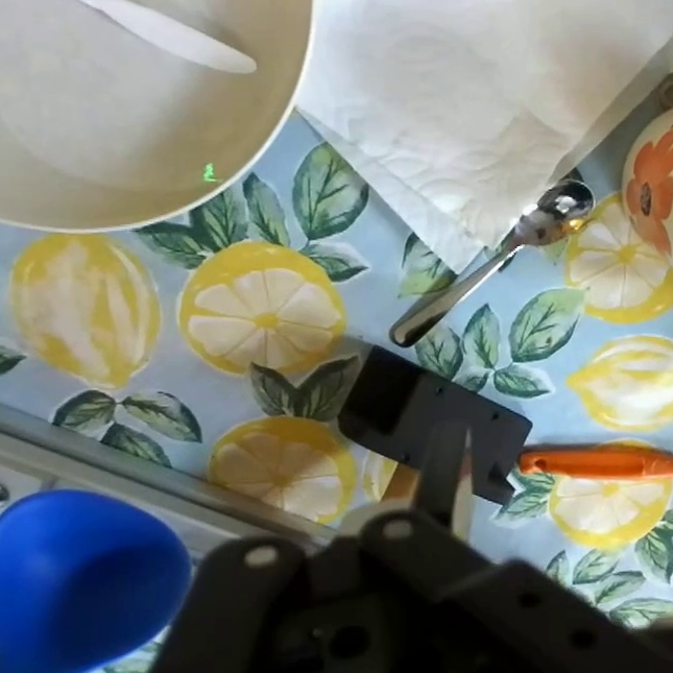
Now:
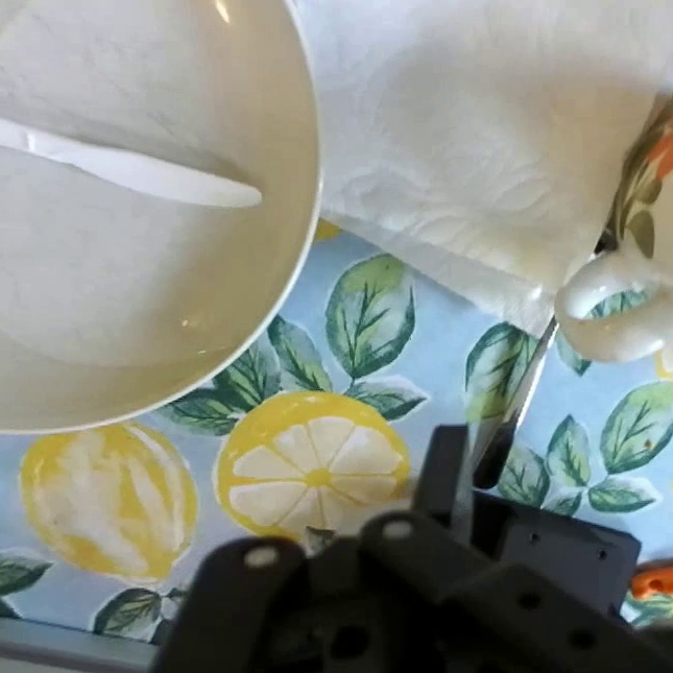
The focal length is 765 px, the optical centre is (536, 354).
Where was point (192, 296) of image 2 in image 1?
[184, 141]
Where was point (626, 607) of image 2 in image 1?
[513, 479]
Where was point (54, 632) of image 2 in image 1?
[19, 417]
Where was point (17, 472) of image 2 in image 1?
[10, 269]
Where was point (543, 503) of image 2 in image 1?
[454, 377]
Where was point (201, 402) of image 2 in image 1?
[177, 236]
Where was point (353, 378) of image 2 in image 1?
[308, 239]
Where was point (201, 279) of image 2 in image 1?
[195, 127]
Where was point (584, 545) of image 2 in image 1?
[480, 406]
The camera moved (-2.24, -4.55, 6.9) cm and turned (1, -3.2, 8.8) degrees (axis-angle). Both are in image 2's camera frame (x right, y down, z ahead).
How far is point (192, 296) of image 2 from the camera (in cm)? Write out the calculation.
In image 1: (184, 141)
Lens distortion: small
Corrected for the turn = (184, 141) rotated by (-1, 3.2, -8.8) degrees = (209, 212)
Shift in y = 212 − 296 = -84 px
Pixels from centre = 212 − 354 = -142 px
Depth = (focal length × move down − pixels from centre × move ahead) / shift = (765 × (-4.55) − (-142) × 6.9) / (-84) = (-3480.75 − (-979.8)) / (-84) = -2500.95 / (-84) = 29.8 cm
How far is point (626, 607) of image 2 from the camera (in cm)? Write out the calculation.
In image 1: (513, 479)
Lens distortion: small
Corrected for the turn = (513, 479) rotated by (-1, 3.2, -8.8) degrees = (576, 492)
Shift in y = 492 − 607 = -115 px
Pixels from centre = 492 − 354 = 138 px
Depth = (focal length × move down − pixels from centre × move ahead) / shift = (765 × (-4.55) − 138 × 6.9) / (-115) = (-3480.75 − 952.2) / (-115) = -4432.95 / (-115) = 38.5 cm
